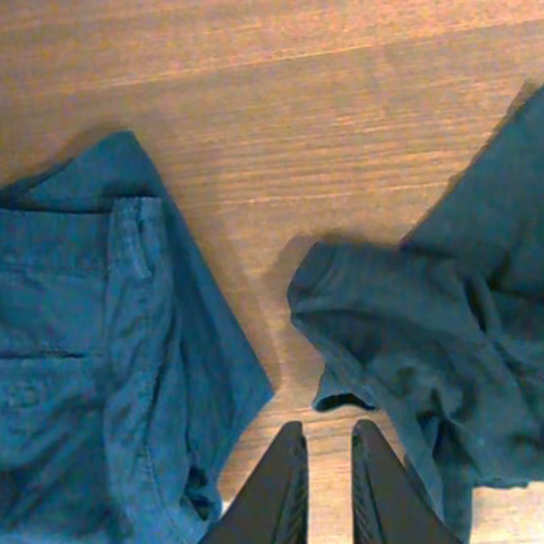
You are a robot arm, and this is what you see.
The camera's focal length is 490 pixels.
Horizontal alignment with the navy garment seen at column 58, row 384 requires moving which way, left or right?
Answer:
Left
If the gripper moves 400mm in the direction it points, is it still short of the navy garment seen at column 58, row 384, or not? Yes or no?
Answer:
No
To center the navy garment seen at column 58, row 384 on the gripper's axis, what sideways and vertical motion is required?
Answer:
Left 182mm, down 137mm
